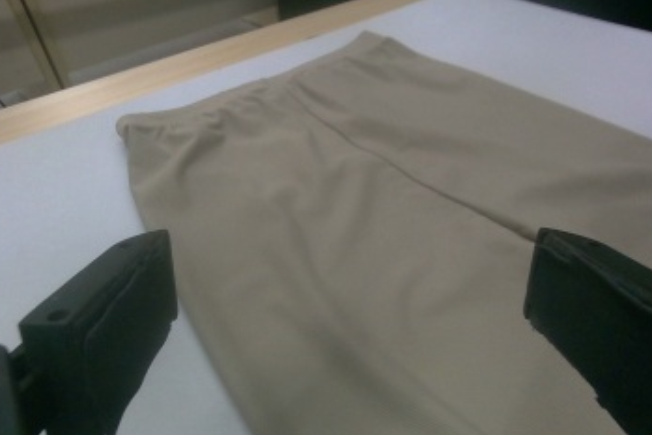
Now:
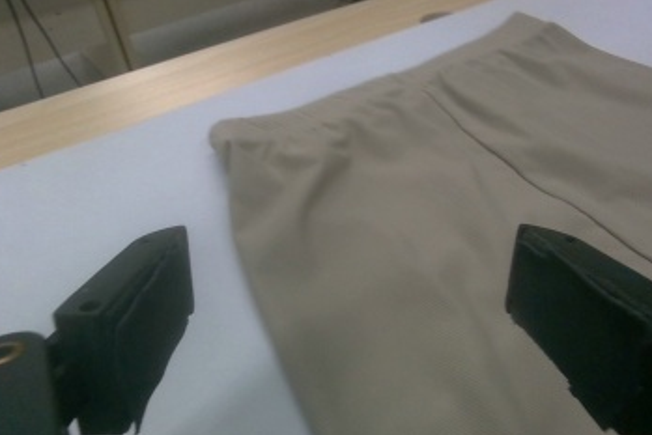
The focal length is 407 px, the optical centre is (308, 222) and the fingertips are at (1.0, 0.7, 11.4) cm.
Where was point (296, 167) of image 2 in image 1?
[179, 141]
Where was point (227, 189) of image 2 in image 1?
[127, 161]
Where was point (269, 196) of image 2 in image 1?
[159, 163]
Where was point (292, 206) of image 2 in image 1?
[174, 167]
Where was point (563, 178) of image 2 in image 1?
[378, 140]
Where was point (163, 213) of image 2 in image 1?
[79, 186]
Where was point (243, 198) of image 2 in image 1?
[138, 165]
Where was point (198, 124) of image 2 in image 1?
[111, 121]
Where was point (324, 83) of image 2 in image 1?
[209, 87]
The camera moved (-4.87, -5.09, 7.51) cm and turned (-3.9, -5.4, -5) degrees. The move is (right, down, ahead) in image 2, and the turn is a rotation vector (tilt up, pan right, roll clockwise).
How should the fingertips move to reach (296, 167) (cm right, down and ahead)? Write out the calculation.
Same point in image 1: (179, 141)
Lens distortion: small
With the camera's turn undone = (179, 141) rotated by (3.9, 5.4, 5) degrees = (227, 105)
Shift in x = 227 − 296 = -69 px
Pixels from centre = 227 − 308 = -81 px
Depth = (focal length × move right − pixels from centre × move ahead) / shift = (407 × (-4.87) − (-81) × 7.51) / (-69) = (-1982.09 − (-608.31)) / (-69) = -1373.78 / (-69) = 19.9 cm
Right of the camera = (x − centre x) × depth / focal length = (296 − 308) × 19.9 / 407 = -0.6 cm
Down from the camera = (y − centre y) × depth / focal length = (167 − 222) × 19.9 / 407 = -2.7 cm
Offset = (right, down, depth) − fingertips = (-0.6, -2.7, 19.9) − (1.0, 0.7, 11.4) = (-1.6, -3.4, 8.5) cm
Between the fingers? no
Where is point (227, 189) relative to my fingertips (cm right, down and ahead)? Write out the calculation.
Same point in image 1: (127, 161)
Lens distortion: small
With the camera's turn undone = (127, 161) rotated by (3.9, 5.4, 5) degrees = (176, 121)
Shift in y = 121 − 189 = -68 px
Pixels from centre = 121 − 222 = -101 px
Depth = (focal length × move down − pixels from centre × move ahead) / shift = (407 × (-5.09) − (-101) × 7.51) / (-68) = (-2071.63 − (-758.51)) / (-68) = -1313.12 / (-68) = 19.3 cm
Right of the camera = (x − centre x) × depth / focal length = (227 − 308) × 19.3 / 407 = -3.8 cm
Down from the camera = (y − centre y) × depth / focal length = (189 − 222) × 19.3 / 407 = -1.6 cm
Offset = (right, down, depth) − fingertips = (-3.8, -1.6, 19.3) − (1.0, 0.7, 11.4) = (-4.8, -2.3, 7.9) cm
Between the fingers? no
